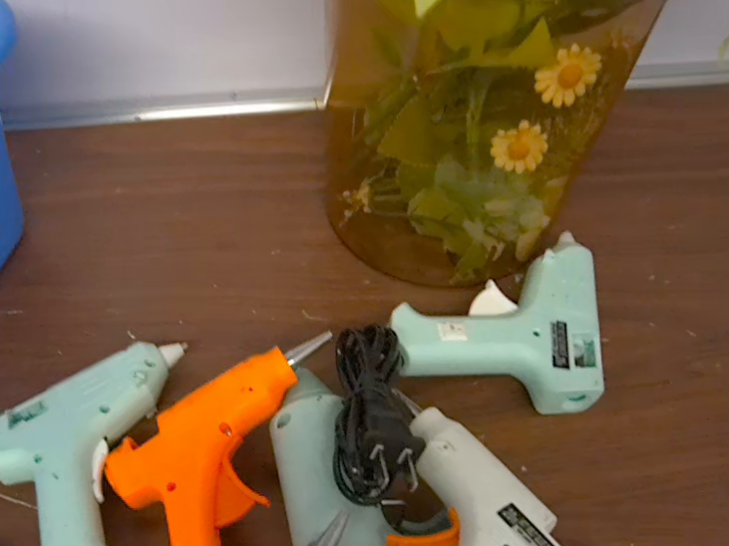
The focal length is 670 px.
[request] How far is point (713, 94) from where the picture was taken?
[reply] About 23.4 inches
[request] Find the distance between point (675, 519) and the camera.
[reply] About 13.9 inches
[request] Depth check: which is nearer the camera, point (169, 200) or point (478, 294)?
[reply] Point (478, 294)
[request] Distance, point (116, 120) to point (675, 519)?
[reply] About 17.2 inches
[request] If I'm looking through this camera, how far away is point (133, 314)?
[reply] About 15.9 inches
